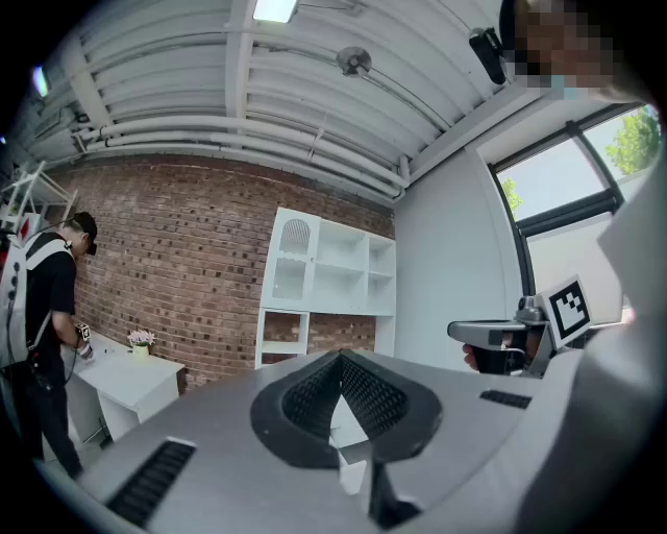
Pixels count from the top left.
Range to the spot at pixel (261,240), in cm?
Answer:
113.0 cm from the camera.
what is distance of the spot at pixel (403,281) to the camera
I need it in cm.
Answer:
Approximately 142.1 cm.
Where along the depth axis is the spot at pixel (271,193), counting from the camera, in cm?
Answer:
Roughly 120.6 cm.
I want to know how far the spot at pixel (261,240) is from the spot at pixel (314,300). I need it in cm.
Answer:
Around 61.5 cm.
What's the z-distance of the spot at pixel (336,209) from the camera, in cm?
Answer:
That's 141.0 cm.
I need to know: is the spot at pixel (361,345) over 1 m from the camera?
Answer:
yes
